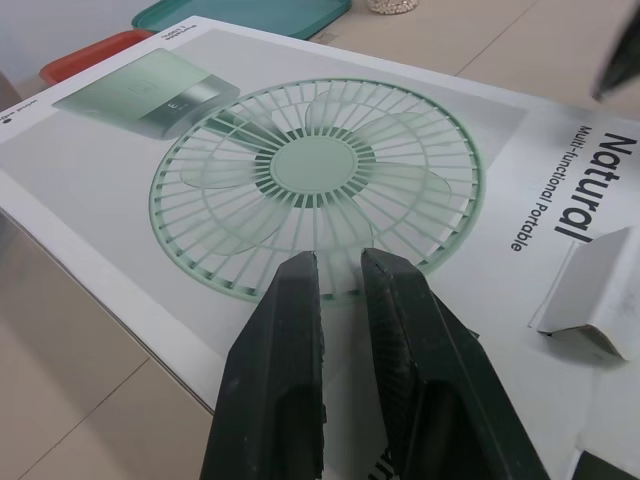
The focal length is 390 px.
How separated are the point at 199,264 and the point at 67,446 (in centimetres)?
11.9

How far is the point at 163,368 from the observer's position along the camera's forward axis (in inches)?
3.66

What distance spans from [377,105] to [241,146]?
0.05 meters

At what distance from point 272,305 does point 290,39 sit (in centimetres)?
16.3

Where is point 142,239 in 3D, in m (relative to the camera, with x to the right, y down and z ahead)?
(-0.054, -0.001, 0.118)

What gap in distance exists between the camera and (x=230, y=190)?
0.419 ft

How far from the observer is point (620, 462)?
0.235ft

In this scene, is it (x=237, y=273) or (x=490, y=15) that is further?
(x=490, y=15)

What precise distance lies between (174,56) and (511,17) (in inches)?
12.21

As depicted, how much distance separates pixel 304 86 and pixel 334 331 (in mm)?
108

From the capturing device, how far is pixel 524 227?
0.352 feet

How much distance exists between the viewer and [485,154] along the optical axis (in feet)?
0.41

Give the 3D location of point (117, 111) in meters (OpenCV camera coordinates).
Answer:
(-0.086, -0.055, 0.165)

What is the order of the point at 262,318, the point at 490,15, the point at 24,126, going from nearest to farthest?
the point at 262,318
the point at 24,126
the point at 490,15

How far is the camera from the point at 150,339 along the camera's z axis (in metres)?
0.10

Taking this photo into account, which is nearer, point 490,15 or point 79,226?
point 79,226

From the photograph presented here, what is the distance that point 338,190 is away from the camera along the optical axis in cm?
12.3

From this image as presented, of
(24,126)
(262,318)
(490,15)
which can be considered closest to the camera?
(262,318)

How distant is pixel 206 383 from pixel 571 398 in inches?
3.04

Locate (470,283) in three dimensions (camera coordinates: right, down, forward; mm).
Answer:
(37, 10, 98)

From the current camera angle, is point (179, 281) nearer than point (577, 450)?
No

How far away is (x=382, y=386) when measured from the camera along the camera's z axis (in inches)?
3.20

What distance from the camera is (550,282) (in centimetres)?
9.6
